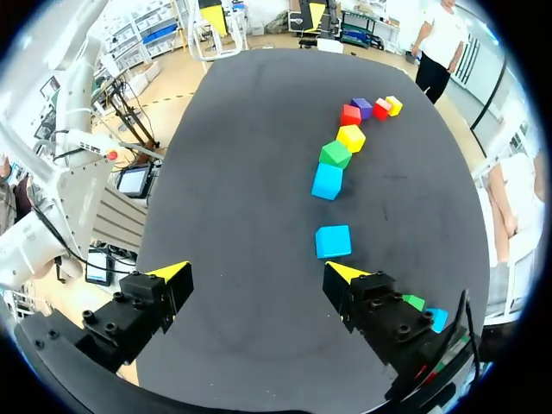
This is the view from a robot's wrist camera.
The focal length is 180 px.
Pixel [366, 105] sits 25.0 cm from the camera.
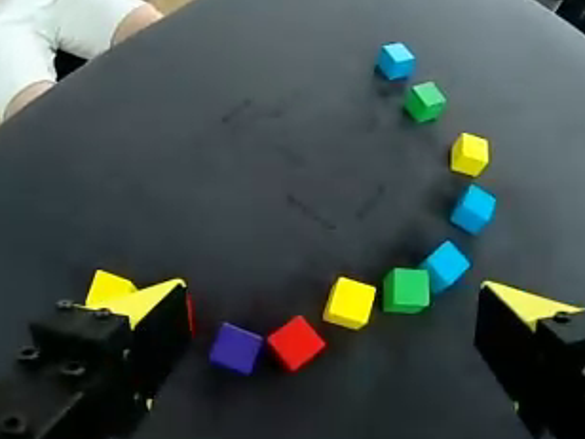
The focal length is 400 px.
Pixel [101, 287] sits 27.7 cm from the camera.
